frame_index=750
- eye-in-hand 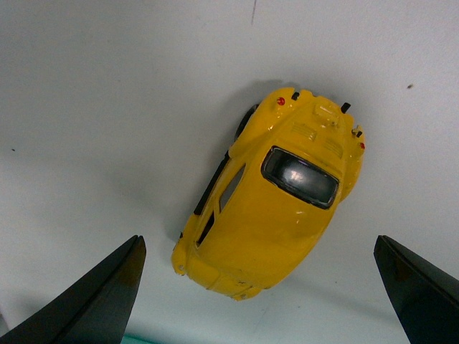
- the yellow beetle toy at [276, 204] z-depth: 3.7 inches
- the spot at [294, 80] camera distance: 4.2 inches
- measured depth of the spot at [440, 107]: 4.1 inches
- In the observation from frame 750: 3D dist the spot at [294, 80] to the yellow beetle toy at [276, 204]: 1.9 inches
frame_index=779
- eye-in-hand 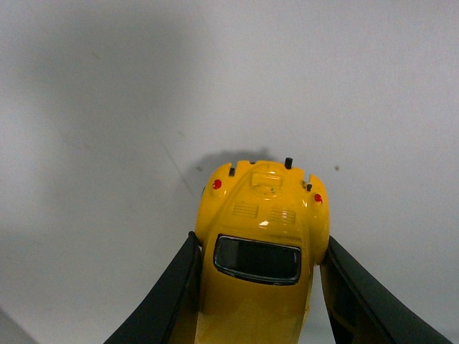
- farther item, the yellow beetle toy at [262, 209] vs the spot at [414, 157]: The spot at [414, 157]
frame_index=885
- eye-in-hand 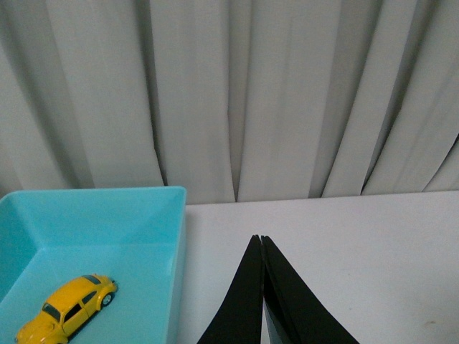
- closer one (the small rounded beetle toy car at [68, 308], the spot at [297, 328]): The spot at [297, 328]
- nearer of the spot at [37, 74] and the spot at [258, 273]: The spot at [258, 273]
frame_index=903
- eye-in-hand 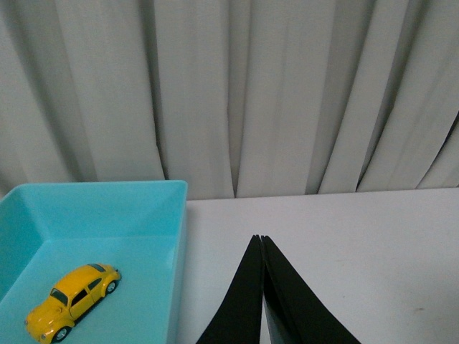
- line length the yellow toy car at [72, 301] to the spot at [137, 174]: 9.1 inches
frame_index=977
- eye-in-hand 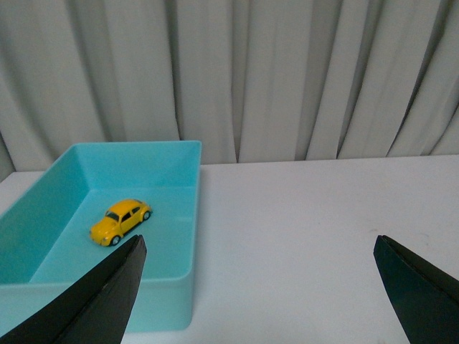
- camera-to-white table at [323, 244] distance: 17.7 inches
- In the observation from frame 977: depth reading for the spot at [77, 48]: 19.7 inches
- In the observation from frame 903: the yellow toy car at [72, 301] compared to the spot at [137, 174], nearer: The yellow toy car at [72, 301]
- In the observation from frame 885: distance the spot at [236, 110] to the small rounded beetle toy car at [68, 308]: 13.1 inches
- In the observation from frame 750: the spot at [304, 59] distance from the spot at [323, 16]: 0.6 inches
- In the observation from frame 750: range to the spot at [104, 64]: 4.5 inches
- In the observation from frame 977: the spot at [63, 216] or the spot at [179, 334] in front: The spot at [179, 334]
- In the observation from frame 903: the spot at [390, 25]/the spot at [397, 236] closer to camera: The spot at [390, 25]
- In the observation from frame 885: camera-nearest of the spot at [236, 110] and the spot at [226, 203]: The spot at [236, 110]
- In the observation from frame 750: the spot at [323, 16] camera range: 3.8 inches
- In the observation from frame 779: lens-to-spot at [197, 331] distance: 3.4 inches
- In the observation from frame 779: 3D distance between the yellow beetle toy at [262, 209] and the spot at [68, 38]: 3.8 inches
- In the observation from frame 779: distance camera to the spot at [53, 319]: 7.5 inches
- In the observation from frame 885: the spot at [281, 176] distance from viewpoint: 20.0 inches
